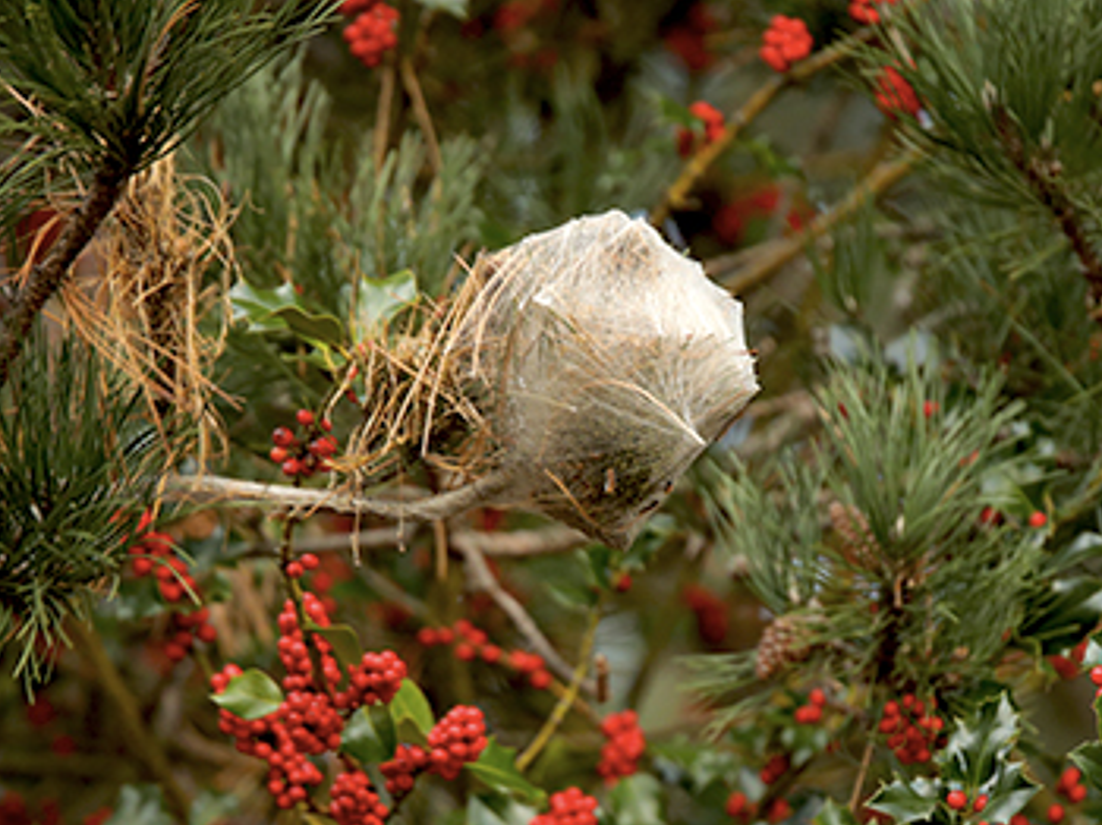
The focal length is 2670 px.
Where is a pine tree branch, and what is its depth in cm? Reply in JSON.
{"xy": [335, 499], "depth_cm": 82.9}
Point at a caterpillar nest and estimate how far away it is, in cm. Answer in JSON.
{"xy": [571, 376], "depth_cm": 84.0}
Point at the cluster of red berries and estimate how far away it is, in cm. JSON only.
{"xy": [306, 697], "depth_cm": 89.6}
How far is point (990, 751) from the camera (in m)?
0.83
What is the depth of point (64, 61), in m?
0.74
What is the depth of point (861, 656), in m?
0.97
